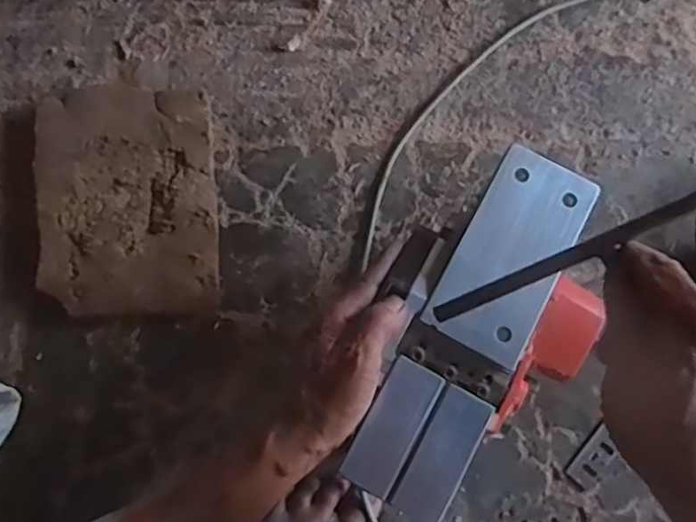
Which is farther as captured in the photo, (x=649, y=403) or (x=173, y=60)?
(x=173, y=60)

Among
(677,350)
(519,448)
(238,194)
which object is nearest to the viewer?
(677,350)

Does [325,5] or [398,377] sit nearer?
[398,377]

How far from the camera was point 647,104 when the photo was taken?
660 mm

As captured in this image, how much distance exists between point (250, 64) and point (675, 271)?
19.69 inches

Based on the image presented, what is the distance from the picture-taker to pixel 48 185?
0.62 metres

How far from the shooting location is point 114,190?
62.4cm

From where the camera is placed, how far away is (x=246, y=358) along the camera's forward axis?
610 mm

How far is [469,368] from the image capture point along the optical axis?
1.497 ft

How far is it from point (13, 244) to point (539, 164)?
0.49 metres

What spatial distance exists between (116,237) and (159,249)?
0.143 ft

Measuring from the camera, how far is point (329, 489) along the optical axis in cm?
56.2

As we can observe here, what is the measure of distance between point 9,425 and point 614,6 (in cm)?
72.4

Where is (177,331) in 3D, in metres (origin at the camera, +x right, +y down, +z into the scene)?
(-0.161, 0.067, 0.612)

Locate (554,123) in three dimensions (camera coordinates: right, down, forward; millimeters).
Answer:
(211, -140, 656)

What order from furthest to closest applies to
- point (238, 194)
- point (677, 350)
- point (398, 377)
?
point (238, 194)
point (398, 377)
point (677, 350)

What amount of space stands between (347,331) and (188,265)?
229 mm

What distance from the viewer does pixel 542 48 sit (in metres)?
0.68

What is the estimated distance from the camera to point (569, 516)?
0.57 meters

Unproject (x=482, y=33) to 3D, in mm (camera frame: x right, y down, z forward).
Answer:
(144, -244, 689)

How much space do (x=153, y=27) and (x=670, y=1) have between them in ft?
1.83

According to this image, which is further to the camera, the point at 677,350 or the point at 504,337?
the point at 504,337

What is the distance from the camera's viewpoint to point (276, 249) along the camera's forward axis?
0.63m
